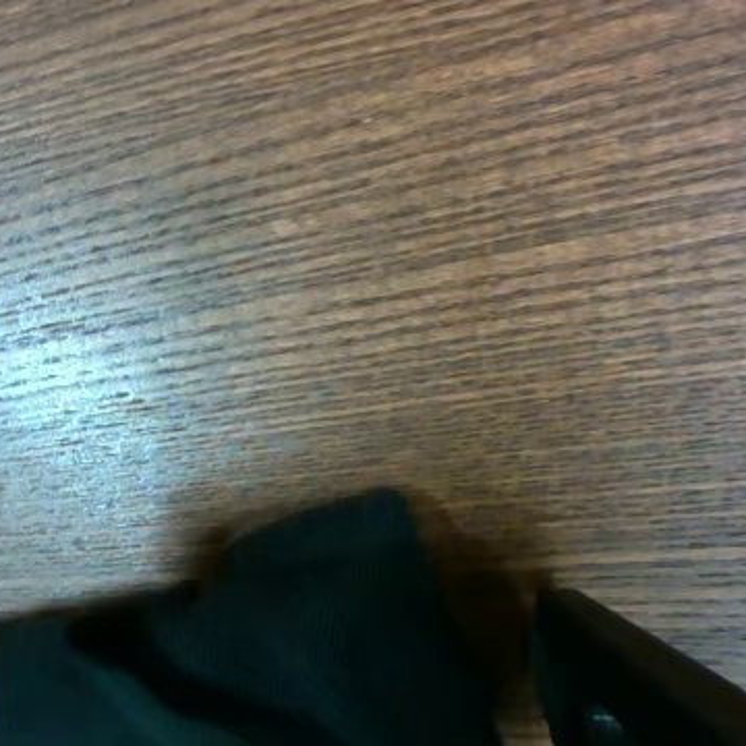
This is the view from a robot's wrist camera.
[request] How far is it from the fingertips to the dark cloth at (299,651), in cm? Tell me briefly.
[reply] The gap from the gripper tips to the dark cloth at (299,651) is around 1.3 cm.
